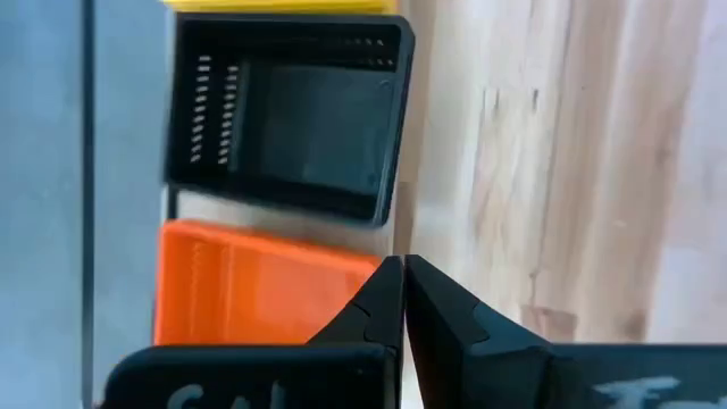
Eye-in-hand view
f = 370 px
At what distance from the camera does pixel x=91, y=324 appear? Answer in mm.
~1761 mm
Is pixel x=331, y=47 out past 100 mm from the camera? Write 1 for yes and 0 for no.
1
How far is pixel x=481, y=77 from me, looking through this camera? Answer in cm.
~28.4 cm
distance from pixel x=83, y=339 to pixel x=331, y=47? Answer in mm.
~2210 mm
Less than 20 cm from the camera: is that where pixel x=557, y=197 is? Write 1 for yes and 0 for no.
0
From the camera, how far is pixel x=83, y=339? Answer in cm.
~179.2 cm
